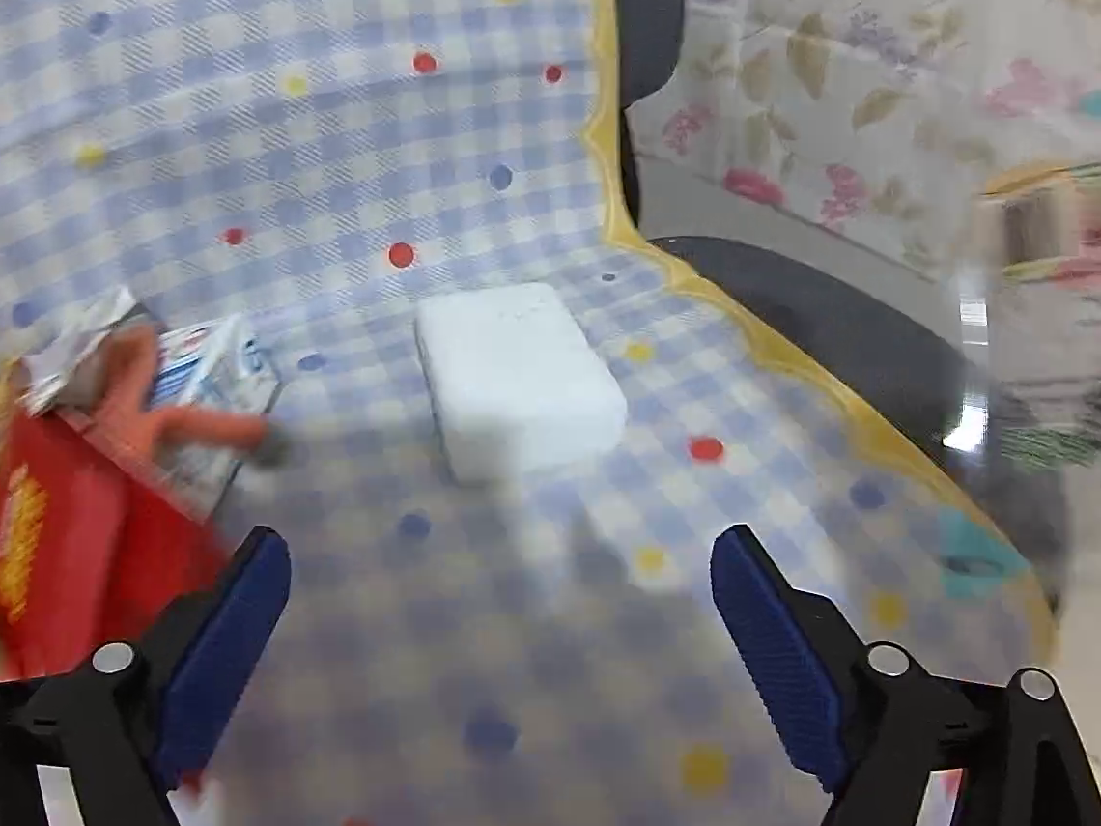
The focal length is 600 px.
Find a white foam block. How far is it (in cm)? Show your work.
Position in the image: (522, 385)
Edge pixels: (430, 400), (598, 356)
Span in pixels = sqrt((598 - 430)**2 + (400 - 356)**2) = 174 px
Actual span ~ 7.1 cm
Depth = focal length * actual span / span in pixels = 600 * 7.1 / 174 = 24.5 cm
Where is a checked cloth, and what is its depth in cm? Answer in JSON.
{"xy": [203, 38], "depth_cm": 23.3}
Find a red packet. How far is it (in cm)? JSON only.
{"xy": [58, 550], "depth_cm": 12.5}
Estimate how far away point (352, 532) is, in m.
0.207
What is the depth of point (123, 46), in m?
0.212
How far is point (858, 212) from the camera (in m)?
0.474
